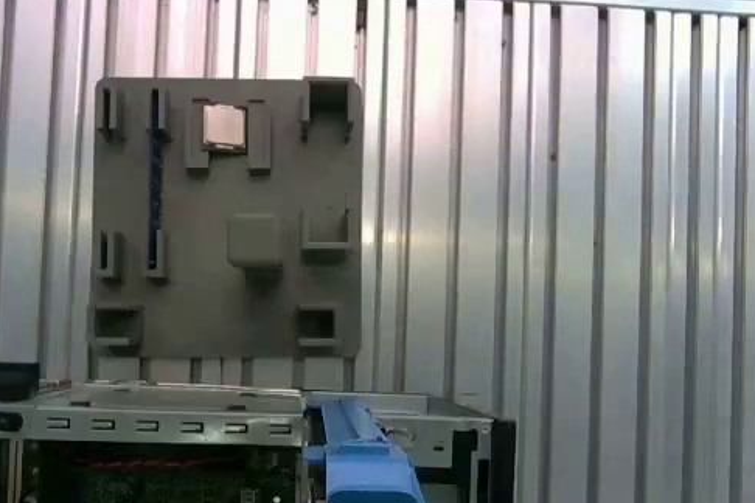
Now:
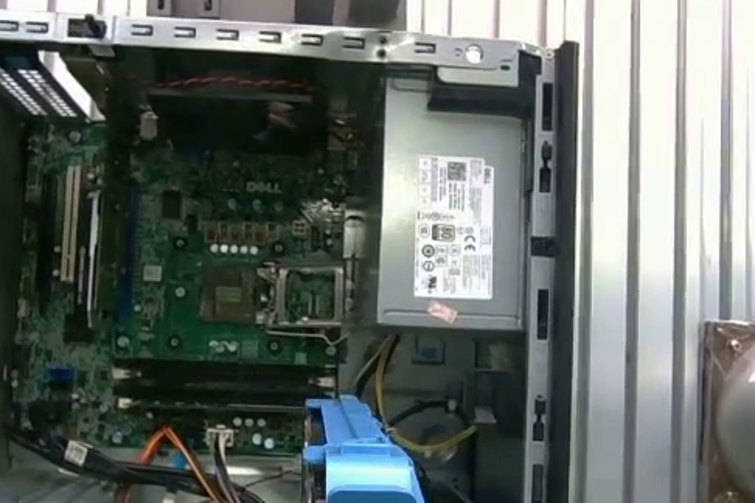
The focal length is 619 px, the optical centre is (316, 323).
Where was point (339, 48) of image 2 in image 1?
[265, 435]
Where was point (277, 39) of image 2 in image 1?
[199, 429]
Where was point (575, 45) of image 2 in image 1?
[510, 425]
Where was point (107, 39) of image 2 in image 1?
[23, 432]
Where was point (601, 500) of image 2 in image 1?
out of view
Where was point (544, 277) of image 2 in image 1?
out of view
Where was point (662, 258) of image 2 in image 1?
[622, 500]
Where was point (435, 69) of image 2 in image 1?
hidden
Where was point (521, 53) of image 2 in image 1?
[455, 433]
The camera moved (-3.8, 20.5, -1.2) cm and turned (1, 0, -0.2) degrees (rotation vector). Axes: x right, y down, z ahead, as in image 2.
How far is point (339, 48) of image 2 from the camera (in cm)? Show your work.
In image 1: (265, 435)
Lens distortion: small
Without the rotation = (265, 435) rotated by (-1, 0, 0.2) degrees = (264, 446)
Shift in y = 446 - 48 = 398 px
Pixels from centre = 446 - 323 = 123 px
Depth = (focal length * move down - pixels from centre * move ahead) / shift = (619 * 20.5 - 123 * (-1.2)) / 398 = (12689.5 - (-147.6)) / 398 = 12837.1 / 398 = 32.3 cm
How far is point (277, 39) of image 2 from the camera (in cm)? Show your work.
In image 1: (199, 429)
Lens distortion: small
Without the rotation = (199, 429) rotated by (-1, 0, 0.2) degrees = (198, 440)
Shift in y = 440 - 39 = 401 px
Pixels from centre = 440 - 323 = 117 px
Depth = (focal length * move down - pixels from centre * move ahead) / shift = (619 * 20.5 - 117 * (-1.2)) / 401 = (12689.5 - (-140.4)) / 401 = 12829.9 / 401 = 32.0 cm
